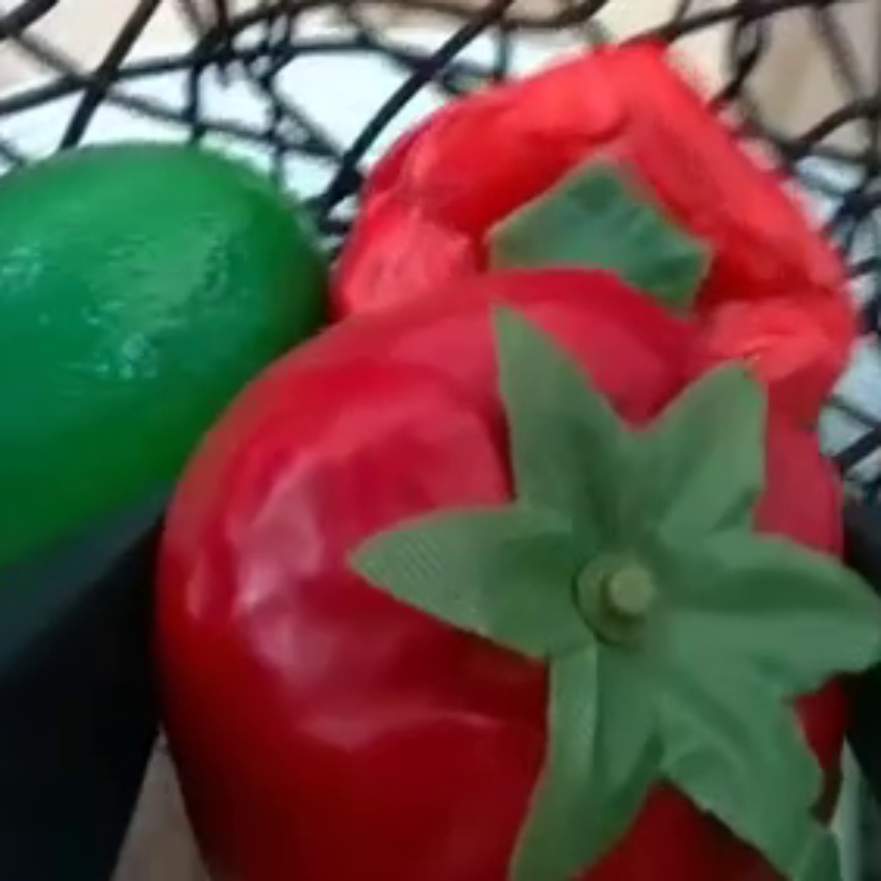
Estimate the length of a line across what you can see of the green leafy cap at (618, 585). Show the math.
Actual span: about 4.2 cm
Opposite edges: (494, 328), (738, 835)
Apparent span = sqrt((738 - 494)^2 + (835 - 328)^2) = 563 px
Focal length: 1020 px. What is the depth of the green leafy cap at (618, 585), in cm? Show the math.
Distance from the camera = focal length * actual span / apparent span = 1020 * 4.2 / 563 = 7.6 cm
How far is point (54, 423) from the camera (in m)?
0.119
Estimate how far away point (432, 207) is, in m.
0.143
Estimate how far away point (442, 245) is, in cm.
14.1
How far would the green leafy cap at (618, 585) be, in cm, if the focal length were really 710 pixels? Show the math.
Distance from the camera = focal length * actual span / apparent span = 710 * 4.2 / 563 = 5.3 cm
